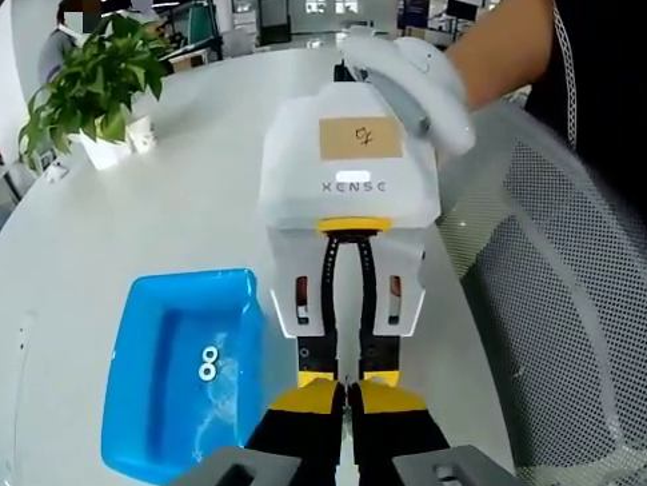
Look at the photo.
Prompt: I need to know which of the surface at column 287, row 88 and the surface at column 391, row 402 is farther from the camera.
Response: I think the surface at column 287, row 88.

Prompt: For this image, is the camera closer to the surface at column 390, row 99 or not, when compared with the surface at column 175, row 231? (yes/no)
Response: Yes

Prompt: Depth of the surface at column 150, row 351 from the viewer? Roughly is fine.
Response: 206 mm from the camera.

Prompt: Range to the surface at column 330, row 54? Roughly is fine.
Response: Roughly 1142 mm from the viewpoint.

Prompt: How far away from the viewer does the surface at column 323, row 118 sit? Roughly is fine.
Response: About 86 mm from the camera.

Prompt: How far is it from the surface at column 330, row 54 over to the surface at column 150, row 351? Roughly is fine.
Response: Straight line: 1387 mm.

